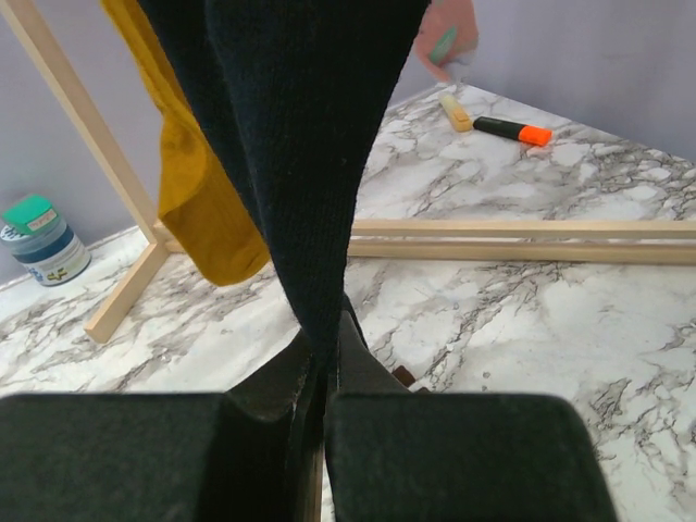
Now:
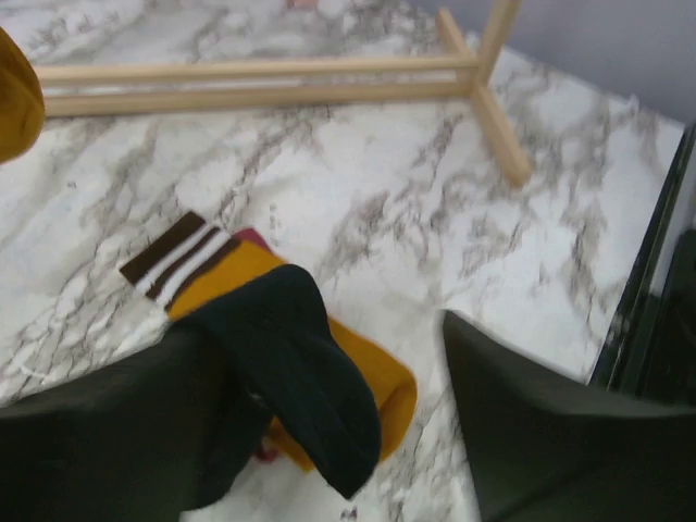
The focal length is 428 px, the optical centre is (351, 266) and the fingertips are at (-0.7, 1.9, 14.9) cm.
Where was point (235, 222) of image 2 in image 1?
[445, 383]
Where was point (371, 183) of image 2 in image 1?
[606, 362]
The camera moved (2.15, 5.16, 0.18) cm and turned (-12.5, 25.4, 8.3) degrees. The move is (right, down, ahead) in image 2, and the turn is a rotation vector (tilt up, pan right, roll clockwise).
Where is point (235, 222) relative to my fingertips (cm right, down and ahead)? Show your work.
Match in image 1: (445, 383)
Lens distortion: small
With the camera's turn undone = (445, 383) rotated by (12.5, -25.4, -8.3) degrees = (261, 285)
Parallax in y = 285 - 222 = 63 px
Pixels from centre = 285 - 266 = 19 px
Depth = (focal length * move down - pixels from centre * move ahead) / parallax = (428 * 5.16 - 19 * 0.18) / 63 = (2208.48 - 3.42) / 63 = 2205.06 / 63 = 35.0 cm
Right of the camera = (x - centre x) * depth / focal length = (235 - 351) * 35.0 / 428 = -9.5 cm
Down from the camera = (y - centre y) * depth / focal length = (222 - 266) * 35.0 / 428 = -3.6 cm
From the fingertips = (right, down, depth) - fingertips = (-9.5, -3.6, 35.0) - (-0.7, 1.9, 14.9) = (-8.8, -5.5, 20.1) cm
If I closed now, would that point be between the fingertips? no
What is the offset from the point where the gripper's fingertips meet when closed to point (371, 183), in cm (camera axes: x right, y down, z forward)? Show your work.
Match in image 1: (606, 362)
Lens distortion: small
With the camera's turn undone = (606, 362) rotated by (12.5, -25.4, -8.3) degrees = (392, 240)
Parallax in y = 240 - 183 = 57 px
Pixels from centre = 240 - 266 = -26 px
Depth = (focal length * move down - pixels from centre * move ahead) / parallax = (428 * 5.16 - (-26) * 0.18) / 57 = (2208.48 - (-4.68)) / 57 = 2213.16 / 57 = 38.8 cm
Right of the camera = (x - centre x) * depth / focal length = (371 - 351) * 38.8 / 428 = 1.8 cm
Down from the camera = (y - centre y) * depth / focal length = (183 - 266) * 38.8 / 428 = -7.5 cm
From the fingertips = (right, down, depth) - fingertips = (1.8, -7.5, 38.8) - (-0.7, 1.9, 14.9) = (2.5, -9.4, 23.9) cm
If I closed now, would that point be between the fingertips? no
